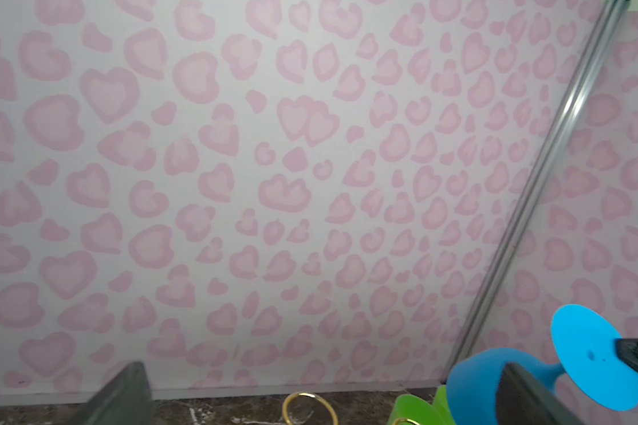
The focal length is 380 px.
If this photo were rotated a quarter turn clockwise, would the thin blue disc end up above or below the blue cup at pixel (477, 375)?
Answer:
Below.
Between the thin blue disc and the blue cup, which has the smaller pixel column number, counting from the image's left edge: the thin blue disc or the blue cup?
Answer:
The blue cup.
